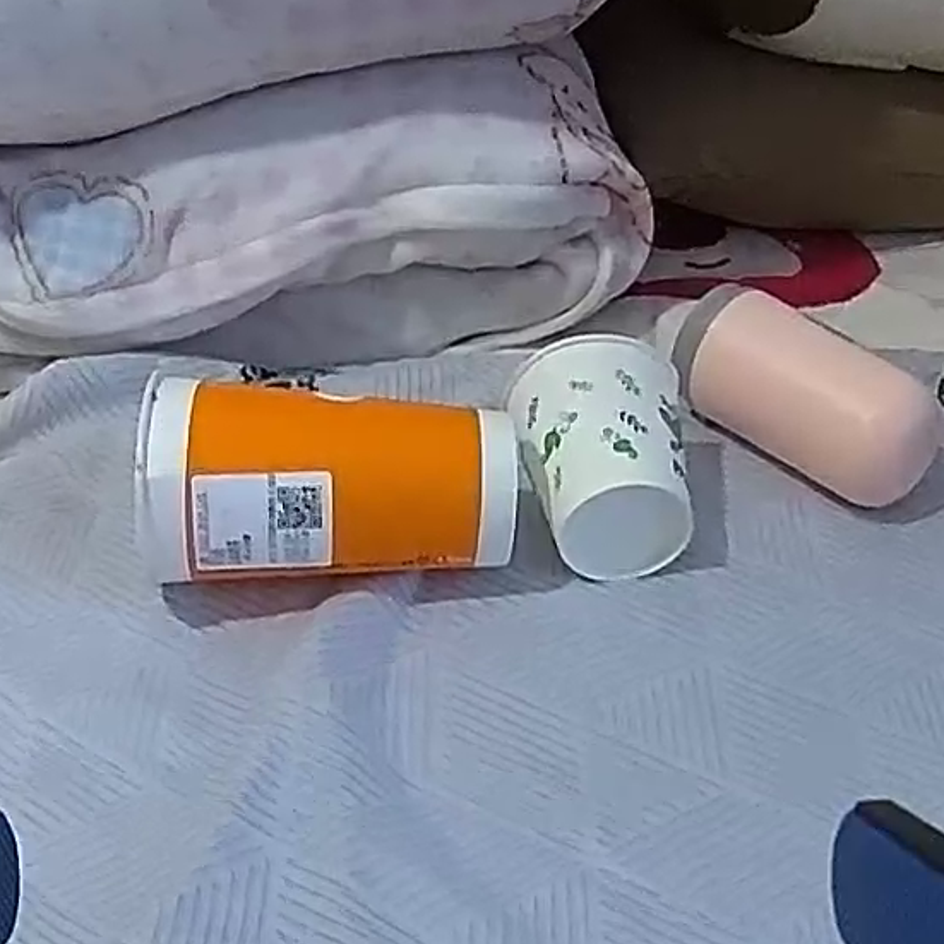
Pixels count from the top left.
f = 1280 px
If you guide a person sharing the camera's view toward the orange cup by clock directions, with 12 straight ahead, is it closer to 3 o'clock or 9 o'clock?
9 o'clock

If the orange cup were pushed a little toward the left edge of the frame, would it get farther from the centre?
yes

